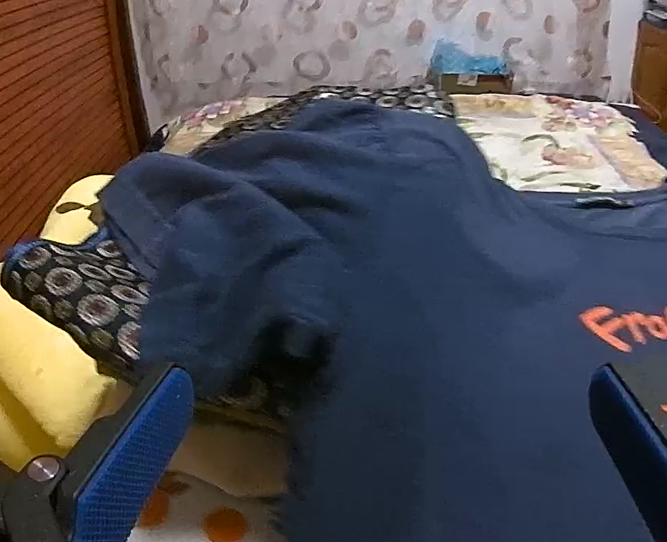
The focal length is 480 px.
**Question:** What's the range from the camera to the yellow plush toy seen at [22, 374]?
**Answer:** approx. 34.3cm

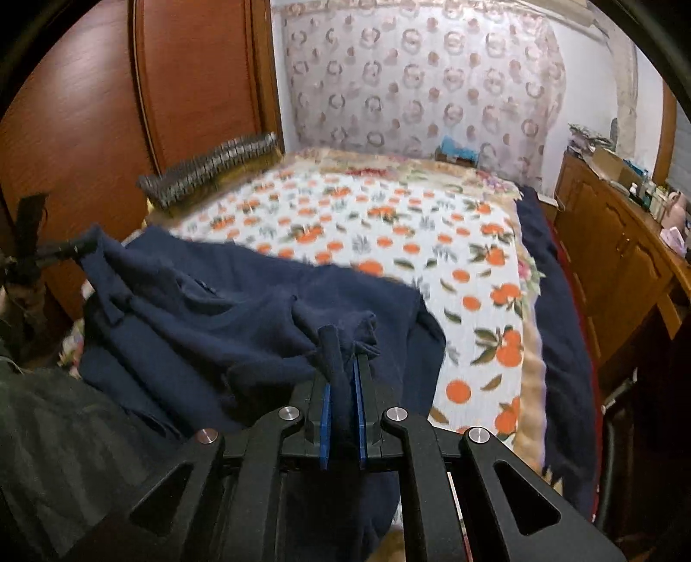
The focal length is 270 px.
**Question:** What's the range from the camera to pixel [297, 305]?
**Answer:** approx. 16.0cm

